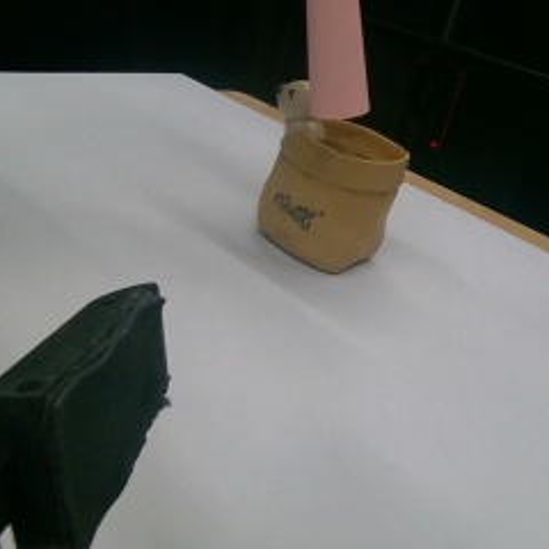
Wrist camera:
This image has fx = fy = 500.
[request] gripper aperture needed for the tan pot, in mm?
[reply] Approx. 75 millimetres.
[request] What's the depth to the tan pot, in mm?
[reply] Approx. 284 millimetres.
